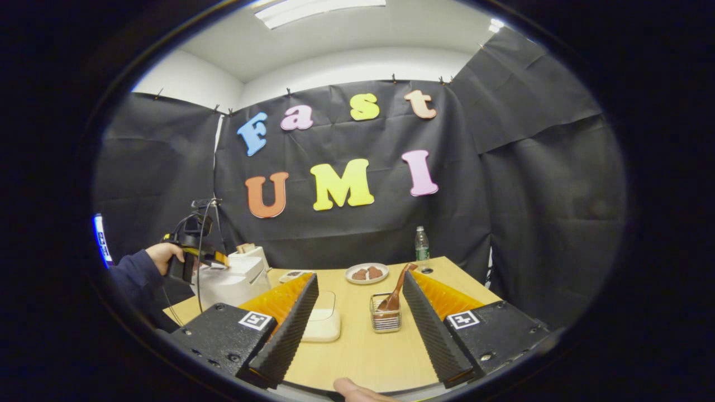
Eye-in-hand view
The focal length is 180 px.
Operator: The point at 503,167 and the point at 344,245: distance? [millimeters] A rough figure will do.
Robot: ~1038 mm.
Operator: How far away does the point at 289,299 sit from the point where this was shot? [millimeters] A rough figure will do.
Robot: ~98 mm.
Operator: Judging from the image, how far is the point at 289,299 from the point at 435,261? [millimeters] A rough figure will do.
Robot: ~837 mm.
